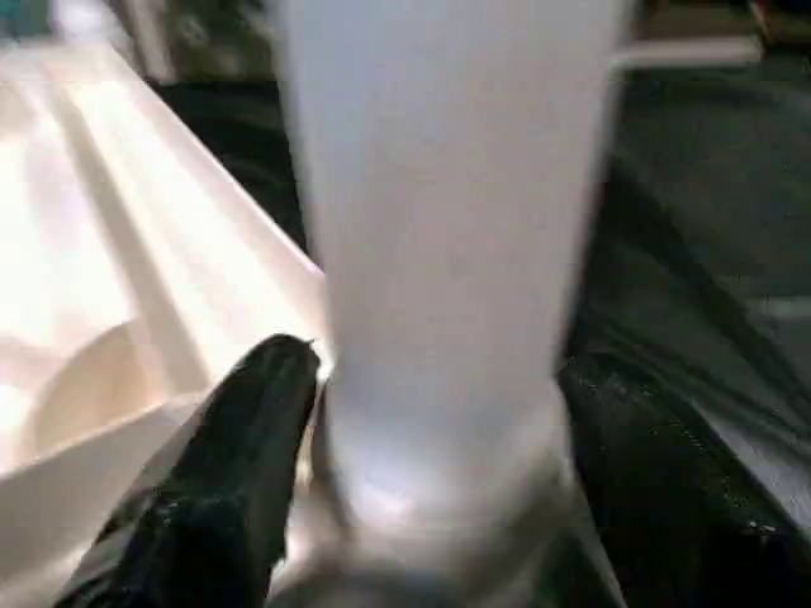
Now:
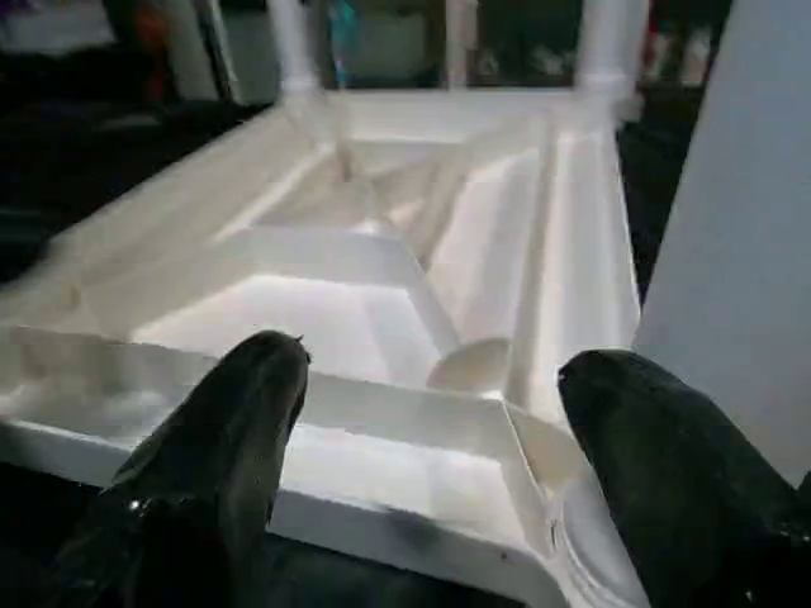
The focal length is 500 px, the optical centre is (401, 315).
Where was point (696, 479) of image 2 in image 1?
on the gripper
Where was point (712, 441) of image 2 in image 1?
on the gripper
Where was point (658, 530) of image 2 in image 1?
on the gripper
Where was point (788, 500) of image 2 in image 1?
on the gripper
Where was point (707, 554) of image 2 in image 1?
on the gripper
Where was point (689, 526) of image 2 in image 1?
on the gripper
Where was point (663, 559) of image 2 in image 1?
on the gripper
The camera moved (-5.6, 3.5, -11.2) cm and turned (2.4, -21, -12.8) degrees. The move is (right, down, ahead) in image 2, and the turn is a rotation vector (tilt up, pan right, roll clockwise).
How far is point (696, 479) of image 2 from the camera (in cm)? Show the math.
Match in image 1: it moves with the camera, so can't triangulate
Estimated depth ≈ 6.6 cm
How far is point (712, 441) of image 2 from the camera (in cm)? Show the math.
Match in image 1: it moves with the camera, so can't triangulate
Estimated depth ≈ 6.7 cm
